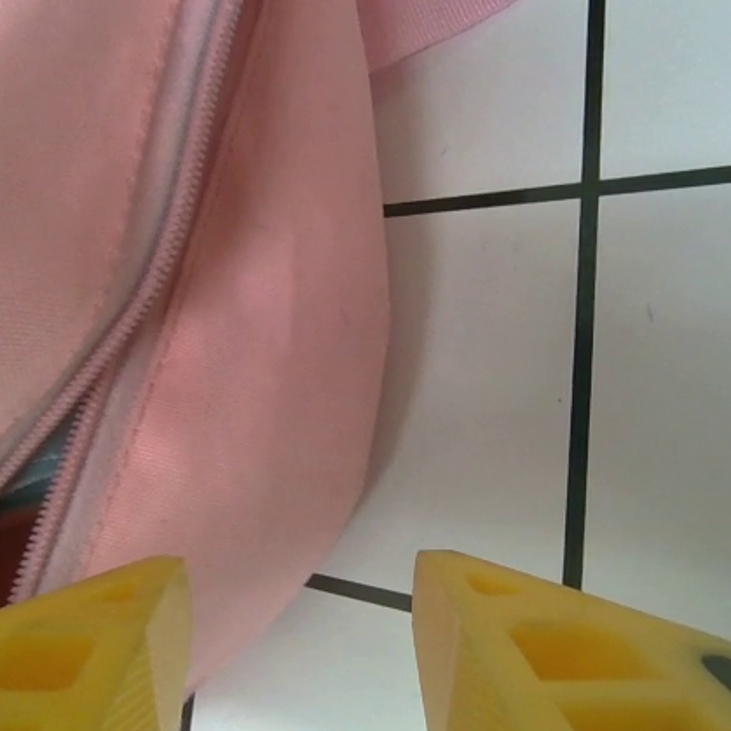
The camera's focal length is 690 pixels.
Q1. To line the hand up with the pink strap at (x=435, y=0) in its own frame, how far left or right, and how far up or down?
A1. 4.0 cm right and 7.1 cm up

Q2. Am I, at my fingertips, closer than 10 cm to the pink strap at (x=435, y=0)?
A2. No

